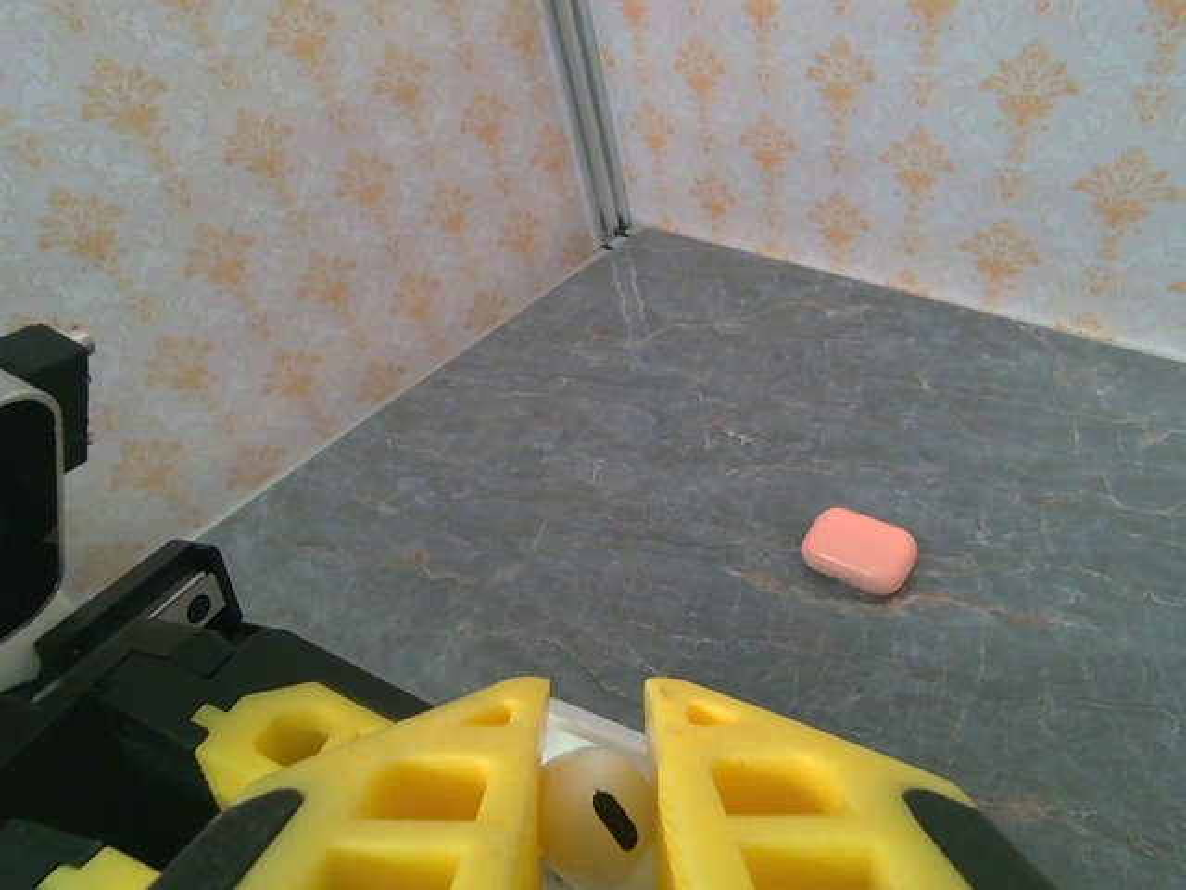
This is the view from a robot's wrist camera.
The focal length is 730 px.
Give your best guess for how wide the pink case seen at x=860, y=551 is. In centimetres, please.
About 4 cm, judging by the image.
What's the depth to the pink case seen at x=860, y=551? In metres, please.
0.41 m from the camera.
